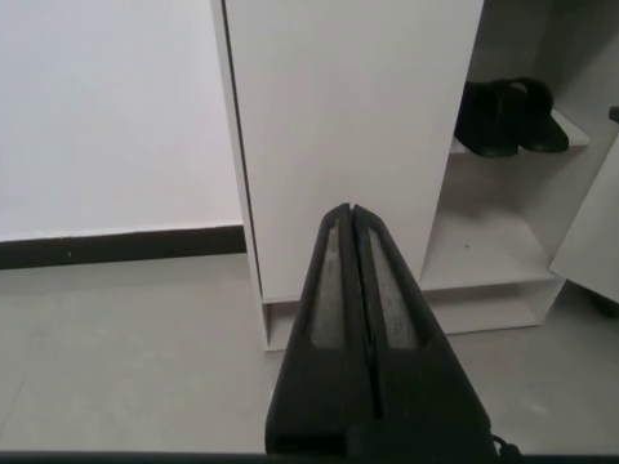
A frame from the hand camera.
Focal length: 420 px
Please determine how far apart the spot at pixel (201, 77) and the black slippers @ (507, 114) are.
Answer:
About 42.0 cm.
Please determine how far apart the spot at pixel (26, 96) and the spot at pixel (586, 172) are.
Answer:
About 76.0 cm.
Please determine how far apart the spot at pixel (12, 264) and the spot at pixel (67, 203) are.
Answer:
About 16.8 cm.
